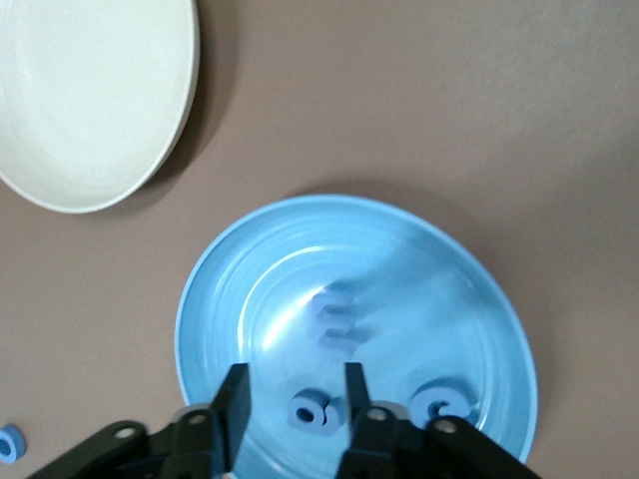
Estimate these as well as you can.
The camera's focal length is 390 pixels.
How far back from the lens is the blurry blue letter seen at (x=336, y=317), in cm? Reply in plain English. I'd say 21.5 cm.
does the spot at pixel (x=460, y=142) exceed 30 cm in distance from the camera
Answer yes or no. no
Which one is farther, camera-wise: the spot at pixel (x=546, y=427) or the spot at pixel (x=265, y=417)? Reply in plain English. The spot at pixel (x=265, y=417) is deeper.
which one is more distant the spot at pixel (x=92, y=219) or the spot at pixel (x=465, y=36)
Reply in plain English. The spot at pixel (x=92, y=219) sits farther back.
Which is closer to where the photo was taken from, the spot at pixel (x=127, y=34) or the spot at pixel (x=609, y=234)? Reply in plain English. Closer: the spot at pixel (x=609, y=234)
